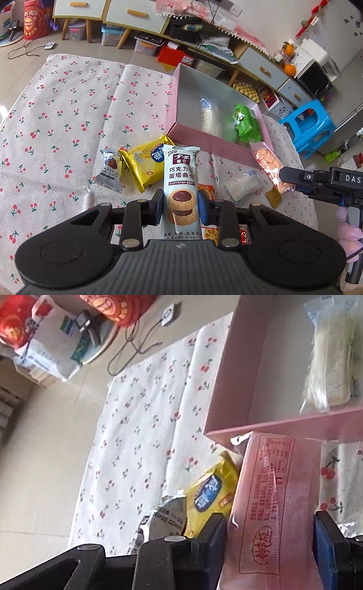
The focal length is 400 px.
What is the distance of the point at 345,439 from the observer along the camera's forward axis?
0.261 metres

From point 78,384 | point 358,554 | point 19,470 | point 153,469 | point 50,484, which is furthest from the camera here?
point 19,470

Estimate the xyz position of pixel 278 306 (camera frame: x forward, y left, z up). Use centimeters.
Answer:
(38.7, -9.7, 14.2)

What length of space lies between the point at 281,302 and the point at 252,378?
97 millimetres

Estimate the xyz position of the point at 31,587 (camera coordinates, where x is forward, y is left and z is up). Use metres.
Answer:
(0.079, 0.034, -0.031)

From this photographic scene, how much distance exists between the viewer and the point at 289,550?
0.397 ft

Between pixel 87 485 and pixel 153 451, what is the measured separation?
142mm

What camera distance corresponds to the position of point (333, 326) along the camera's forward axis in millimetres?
290

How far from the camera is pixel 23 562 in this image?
1492 millimetres

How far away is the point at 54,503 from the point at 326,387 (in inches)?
54.37

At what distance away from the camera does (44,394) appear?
220.4 centimetres

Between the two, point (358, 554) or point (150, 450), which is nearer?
point (358, 554)

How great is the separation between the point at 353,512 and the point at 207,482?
12.6 cm

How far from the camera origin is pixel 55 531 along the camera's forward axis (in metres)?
1.377

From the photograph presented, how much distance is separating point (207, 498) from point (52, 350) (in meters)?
1.661

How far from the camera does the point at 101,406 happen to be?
1.500m

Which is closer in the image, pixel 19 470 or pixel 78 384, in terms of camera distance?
pixel 78 384

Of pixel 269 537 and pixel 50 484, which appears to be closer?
pixel 269 537

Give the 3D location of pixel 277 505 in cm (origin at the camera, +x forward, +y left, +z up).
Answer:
(12.9, -3.1, -2.1)

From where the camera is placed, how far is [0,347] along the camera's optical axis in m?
1.865

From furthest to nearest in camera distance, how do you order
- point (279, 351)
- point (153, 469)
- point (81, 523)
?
point (81, 523), point (153, 469), point (279, 351)

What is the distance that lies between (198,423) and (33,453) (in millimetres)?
1696

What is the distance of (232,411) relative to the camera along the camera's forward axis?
13.33 inches
